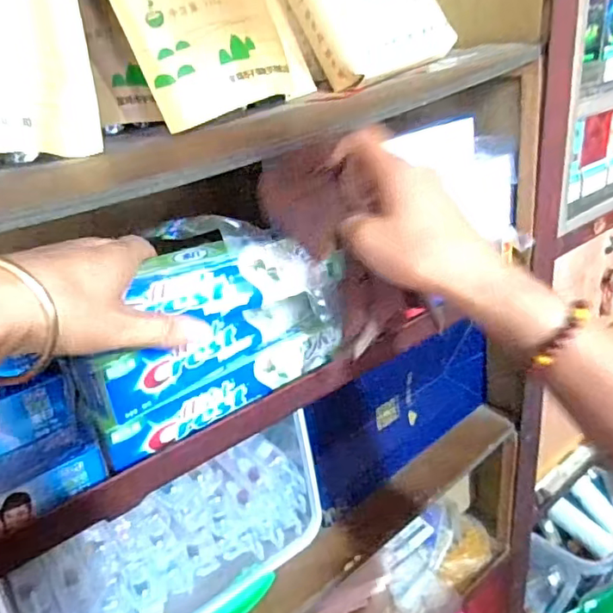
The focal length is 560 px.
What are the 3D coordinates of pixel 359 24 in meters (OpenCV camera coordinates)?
(0.042, -0.223, 0.442)

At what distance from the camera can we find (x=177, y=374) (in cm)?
35.4

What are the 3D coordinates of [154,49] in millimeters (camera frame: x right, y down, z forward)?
(-106, -179, 389)

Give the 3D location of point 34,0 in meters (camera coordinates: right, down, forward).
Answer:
(-0.174, -0.195, 0.356)

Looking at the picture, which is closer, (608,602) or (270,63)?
(270,63)

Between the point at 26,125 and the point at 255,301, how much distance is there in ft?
0.574

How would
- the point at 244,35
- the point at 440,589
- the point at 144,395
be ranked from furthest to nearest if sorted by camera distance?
the point at 440,589
the point at 244,35
the point at 144,395

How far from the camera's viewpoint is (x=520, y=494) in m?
0.711

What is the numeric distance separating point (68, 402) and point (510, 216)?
44.1 centimetres

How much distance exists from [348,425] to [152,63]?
0.372 metres

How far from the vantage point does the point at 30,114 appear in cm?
33.9

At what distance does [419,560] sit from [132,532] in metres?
0.403

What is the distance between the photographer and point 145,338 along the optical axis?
294mm

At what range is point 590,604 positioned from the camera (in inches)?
40.09

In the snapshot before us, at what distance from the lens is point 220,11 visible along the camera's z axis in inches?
15.90

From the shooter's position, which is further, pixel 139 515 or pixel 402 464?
pixel 402 464

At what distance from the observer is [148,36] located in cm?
38.8

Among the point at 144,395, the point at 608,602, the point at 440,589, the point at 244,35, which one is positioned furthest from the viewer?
the point at 608,602

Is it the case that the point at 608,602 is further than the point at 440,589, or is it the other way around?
the point at 608,602

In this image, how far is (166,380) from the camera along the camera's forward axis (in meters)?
0.348

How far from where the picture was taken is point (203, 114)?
1.323 feet

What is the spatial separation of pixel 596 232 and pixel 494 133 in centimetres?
22.4

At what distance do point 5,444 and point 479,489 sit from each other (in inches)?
24.55
